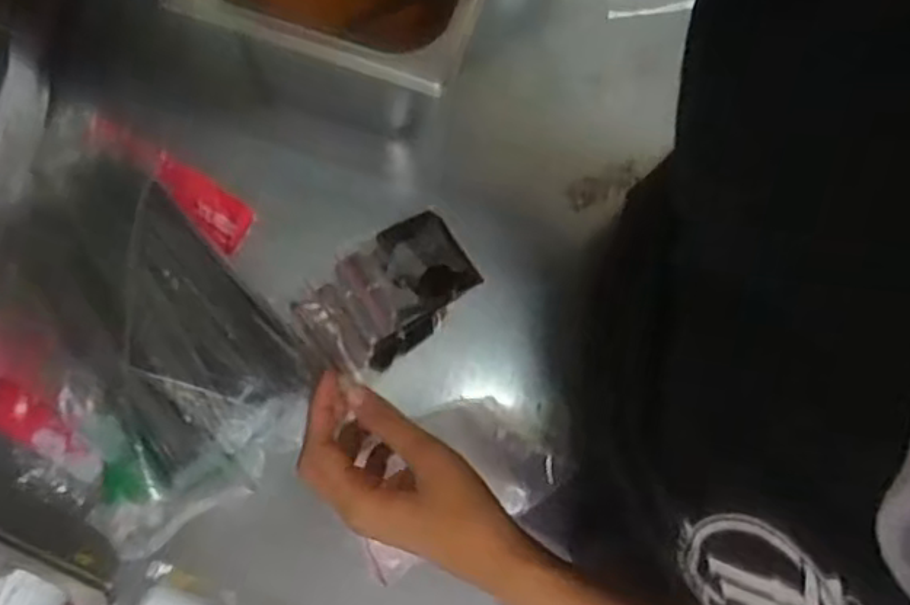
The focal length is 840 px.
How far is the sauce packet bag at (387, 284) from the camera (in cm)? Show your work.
Endpoints: (315, 353), (458, 241)
Actual size ≈ 12.5 cm
Size in the image = sqrt((458 - 315)^2 + (353 - 241)^2) = 182 px
Distance = focal length * actual size / size in the image = 840 * 12.5 / 182 = 57.7 cm
